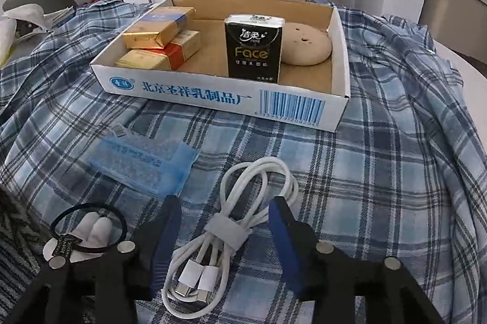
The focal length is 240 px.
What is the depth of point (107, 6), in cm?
38.9
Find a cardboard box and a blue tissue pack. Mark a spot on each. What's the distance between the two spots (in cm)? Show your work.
Cardboard box: pixel (311, 97), depth ≈ 16.1 cm
Blue tissue pack: pixel (152, 167), depth ≈ 15.0 cm
Gap in the image plane ≈ 11.8 cm
Depth gap = 16.1 - 15.0 = 1.1 cm
Distance = sqrt(gap in the image plane^2 + depth gap^2) = sqrt(11.8^2 + 1.1^2) = 11.9 cm
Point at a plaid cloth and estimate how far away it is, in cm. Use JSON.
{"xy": [404, 183], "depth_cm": 14.4}
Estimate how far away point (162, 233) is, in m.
0.08
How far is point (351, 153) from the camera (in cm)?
16.7
